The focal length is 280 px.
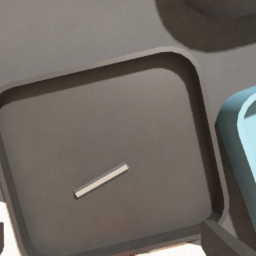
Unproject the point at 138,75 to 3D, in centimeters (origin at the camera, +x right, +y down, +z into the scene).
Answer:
(0.8, -4.1, 22.4)

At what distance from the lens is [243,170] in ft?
0.715

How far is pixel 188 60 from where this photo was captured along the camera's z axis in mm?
214

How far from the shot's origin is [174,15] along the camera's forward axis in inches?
8.87

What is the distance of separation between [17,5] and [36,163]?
0.408ft

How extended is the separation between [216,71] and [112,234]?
0.157 metres

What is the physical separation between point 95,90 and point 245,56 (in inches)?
4.86

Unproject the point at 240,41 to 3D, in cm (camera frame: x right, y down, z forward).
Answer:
(9.0, -6.9, 23.1)

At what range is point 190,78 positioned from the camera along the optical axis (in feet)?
0.745

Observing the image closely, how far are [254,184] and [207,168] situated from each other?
0.038 meters

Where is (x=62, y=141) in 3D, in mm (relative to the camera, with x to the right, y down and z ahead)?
(-52, 10, 224)

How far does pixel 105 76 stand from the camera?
222 millimetres

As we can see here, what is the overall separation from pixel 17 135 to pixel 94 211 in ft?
0.287

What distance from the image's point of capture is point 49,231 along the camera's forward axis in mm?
229

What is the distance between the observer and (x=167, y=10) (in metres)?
0.225

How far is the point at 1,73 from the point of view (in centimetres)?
21.9

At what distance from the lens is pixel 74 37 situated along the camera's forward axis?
221 mm

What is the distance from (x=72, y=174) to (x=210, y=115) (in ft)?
0.383
